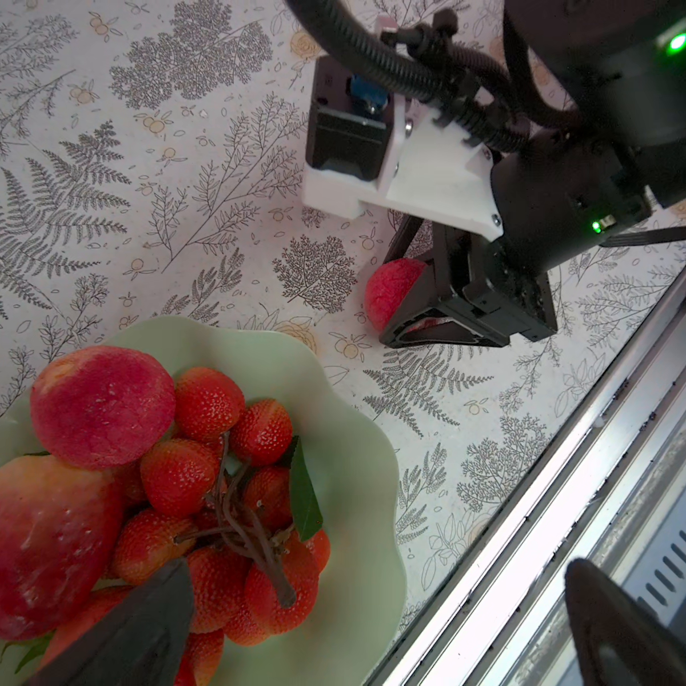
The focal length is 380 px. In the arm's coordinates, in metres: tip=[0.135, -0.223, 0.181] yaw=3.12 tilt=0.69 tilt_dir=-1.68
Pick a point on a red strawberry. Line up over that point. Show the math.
Red strawberry: at (262, 434)
Spot straight below the gripper: (365, 502)
Error right in the image: about -0.060 m
Error up in the image: about 0.035 m
Image right, in the arm's axes = (cos(yaw), sin(yaw)) = (cos(3.12), sin(3.12)) = (-1.000, 0.022)
Image up, in the arm's axes = (-sin(yaw), cos(yaw)) = (-0.022, -1.000)
Move = error right * image right + error up * image up = -0.060 * (-1.000, 0.022) + 0.035 * (-0.022, -1.000) = (0.059, -0.036) m
New position = tip + move = (0.135, -0.223) + (0.059, -0.036) = (0.194, -0.259) m
Distance to move = sqrt(0.059^2 + (-0.036)^2) = 0.069 m
Lined up before moving (within 0.02 m)? 0.069 >= 0.02, so no
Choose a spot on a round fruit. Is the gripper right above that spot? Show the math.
Round fruit: at (102, 394)
Spot straight below the gripper: (365, 502)
Error right in the image: about -0.119 m
Error up in the image: about 0.050 m
Image right, in the arm's axes = (cos(yaw), sin(yaw)) = (cos(3.12), sin(3.12)) = (-1.000, 0.022)
Image up, in the arm's axes = (-sin(yaw), cos(yaw)) = (-0.022, -1.000)
Move = error right * image right + error up * image up = -0.119 * (-1.000, 0.022) + 0.050 * (-0.022, -1.000) = (0.118, -0.053) m
New position = tip + move = (0.135, -0.223) + (0.118, -0.053) = (0.253, -0.276) m
Distance to move = sqrt(0.118^2 + (-0.053)^2) = 0.129 m
Lined up (within 0.02 m)? 0.129 >= 0.02, so no
